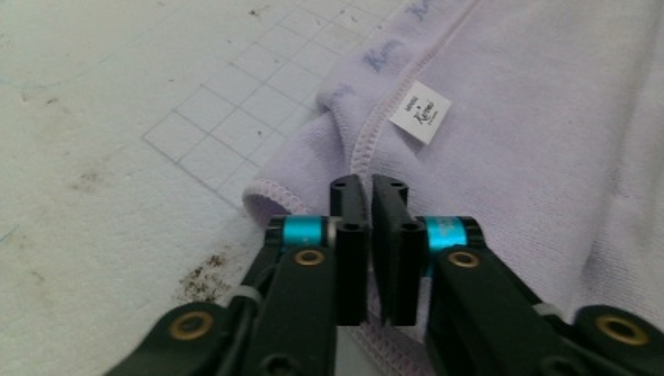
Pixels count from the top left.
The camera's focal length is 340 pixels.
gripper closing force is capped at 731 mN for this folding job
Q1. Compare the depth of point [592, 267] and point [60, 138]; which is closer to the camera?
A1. point [592, 267]

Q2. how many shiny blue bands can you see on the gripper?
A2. two

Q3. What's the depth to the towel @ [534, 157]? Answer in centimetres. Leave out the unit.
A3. 14.6

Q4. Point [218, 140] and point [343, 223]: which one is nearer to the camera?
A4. point [343, 223]

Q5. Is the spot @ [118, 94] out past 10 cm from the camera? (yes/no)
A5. yes

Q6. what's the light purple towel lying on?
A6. it's lying on a white surface with some dark smudges.

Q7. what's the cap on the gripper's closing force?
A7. 731 mN

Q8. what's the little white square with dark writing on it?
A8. it's a fabric label sewn along the seam of the cloth.

